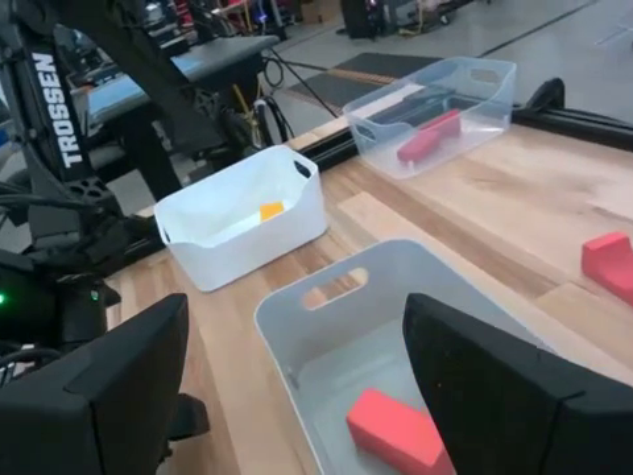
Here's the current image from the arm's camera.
Q: Tell me the horizontal and vertical moves to align the end effector with the block @ (x=393, y=430). In m, please. Leave out the unit. Positive means right and down.
A: 0.073, 0.146
Q: gripper pushed 0.04 m where it points... still short of the block @ (x=393, y=430)?
A: Yes.
